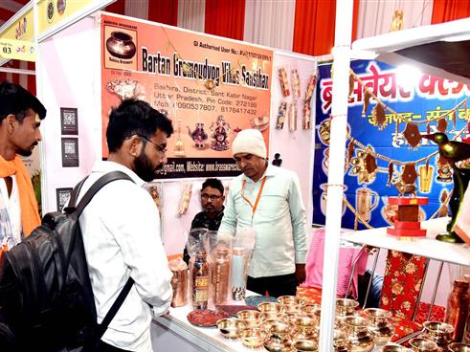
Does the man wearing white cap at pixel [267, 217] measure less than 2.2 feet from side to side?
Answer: Yes
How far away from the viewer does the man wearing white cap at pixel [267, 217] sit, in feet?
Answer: 7.9 feet
